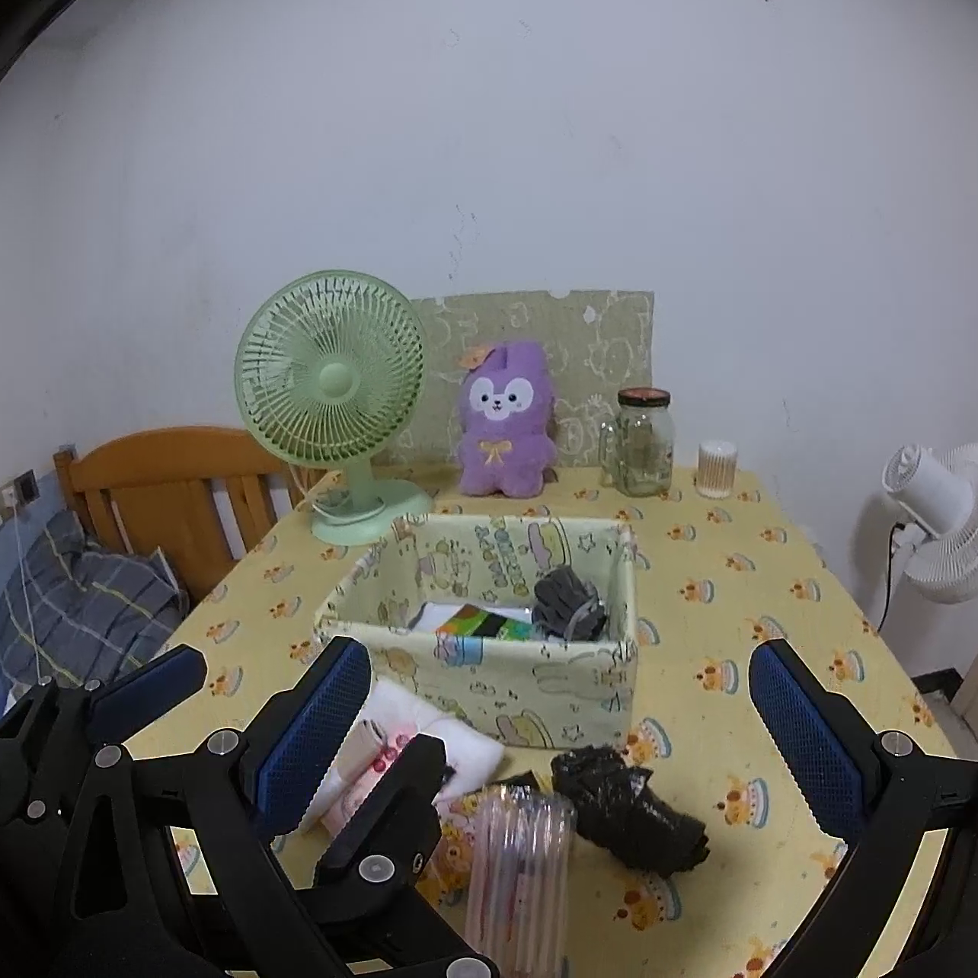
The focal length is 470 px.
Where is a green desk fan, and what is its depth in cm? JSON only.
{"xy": [334, 392], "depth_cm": 42.0}
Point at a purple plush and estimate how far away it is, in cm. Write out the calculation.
Pixel: (506, 430)
Edge pixels: (506, 343), (506, 496)
Size in pixels = 496 − 343 = 153 px
True size ≈ 22.2 cm
Depth = focal length × true size ÷ size in pixels = 470 × 22.2 ÷ 153 = 68.2 cm
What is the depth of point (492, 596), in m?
0.399
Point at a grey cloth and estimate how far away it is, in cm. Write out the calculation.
Pixel: (567, 602)
Edge pixels: (534, 602), (602, 602)
Size in pixels = 602 − 534 = 68 px
True size ≈ 5.3 cm
Depth = focal length × true size ÷ size in pixels = 470 × 5.3 ÷ 68 = 36.6 cm
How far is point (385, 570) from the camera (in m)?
0.345
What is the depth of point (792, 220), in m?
0.564
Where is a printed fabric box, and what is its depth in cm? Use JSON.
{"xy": [502, 674], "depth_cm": 24.9}
